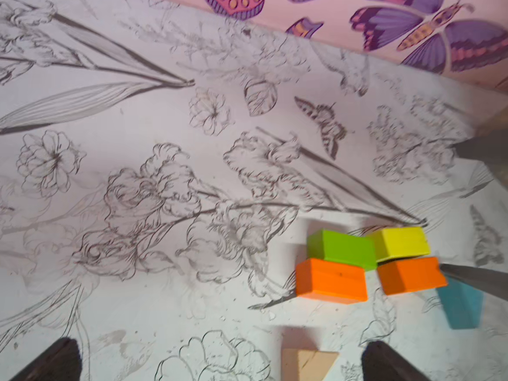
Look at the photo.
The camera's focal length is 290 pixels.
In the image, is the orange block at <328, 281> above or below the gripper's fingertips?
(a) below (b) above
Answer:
b
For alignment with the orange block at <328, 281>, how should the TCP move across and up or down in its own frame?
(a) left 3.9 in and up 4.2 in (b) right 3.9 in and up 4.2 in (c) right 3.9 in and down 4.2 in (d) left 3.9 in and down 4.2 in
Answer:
c
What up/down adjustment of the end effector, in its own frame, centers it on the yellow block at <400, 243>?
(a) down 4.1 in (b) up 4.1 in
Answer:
a
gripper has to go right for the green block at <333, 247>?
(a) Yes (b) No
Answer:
a
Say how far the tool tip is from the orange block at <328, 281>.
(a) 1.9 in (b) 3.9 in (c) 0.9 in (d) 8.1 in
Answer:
d
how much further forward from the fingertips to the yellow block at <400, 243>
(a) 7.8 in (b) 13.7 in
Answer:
a
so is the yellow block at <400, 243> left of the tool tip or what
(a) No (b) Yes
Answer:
a
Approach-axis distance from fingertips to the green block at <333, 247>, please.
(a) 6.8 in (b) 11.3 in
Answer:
a
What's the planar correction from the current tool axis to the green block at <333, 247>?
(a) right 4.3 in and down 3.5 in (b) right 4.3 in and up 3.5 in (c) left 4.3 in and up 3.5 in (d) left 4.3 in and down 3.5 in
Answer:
a
